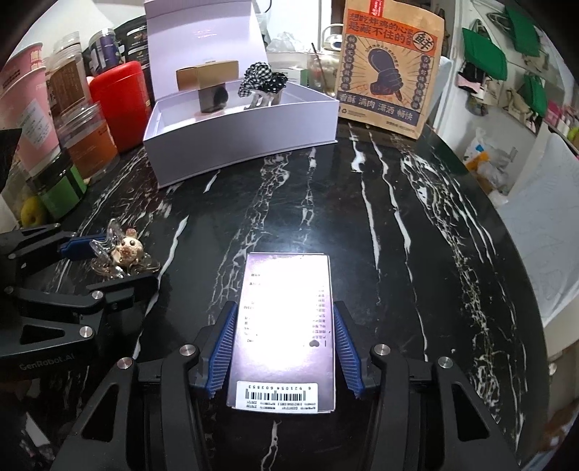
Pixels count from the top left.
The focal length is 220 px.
Question: Does the camera see the spot at (316,203) from a shorter distance than the spot at (427,180)? Yes or no?
Answer: yes

Question: Between the spot at (239,144) and the spot at (185,226), which is further from where the shot was taken? Reply in plain English.
Answer: Of the spot at (185,226) and the spot at (239,144), the one sitting further away is the spot at (239,144).

Question: How far away from the viewer does the black marble tabletop at (380,202) sit? Reply in plain English.
Answer: The depth of the black marble tabletop at (380,202) is 7.5 inches.

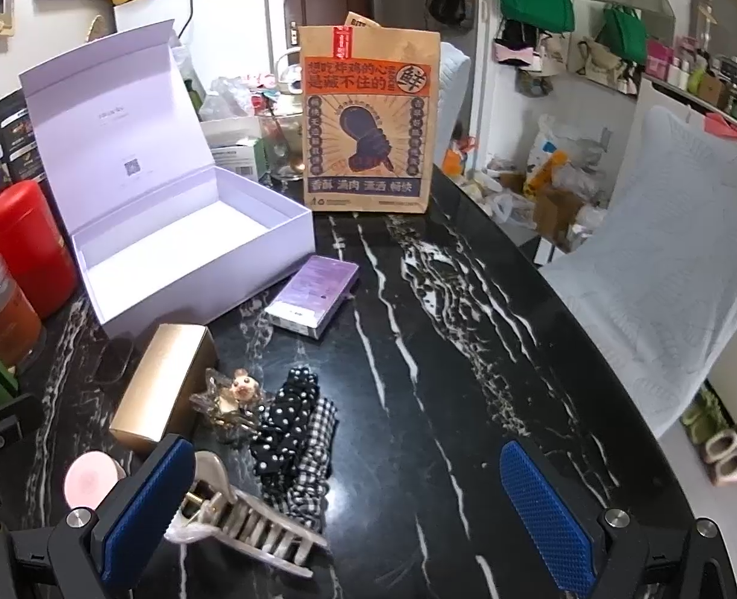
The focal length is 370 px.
Question: Does the camera see the brown paper bag at (368,120) from a shorter distance than the tiny toy clip at (230,402)? Yes or no?
Answer: no

Question: Between the spot at (624,340) and the white hair clip at (241,519), which is further from where the shot was taken? Reply in plain English.
Answer: Of the white hair clip at (241,519) and the spot at (624,340), the one sitting further away is the spot at (624,340).

Question: How far away from the viewer does the spot at (556,166) sit? Reply in plain English.
Answer: The depth of the spot at (556,166) is 69.6 inches.

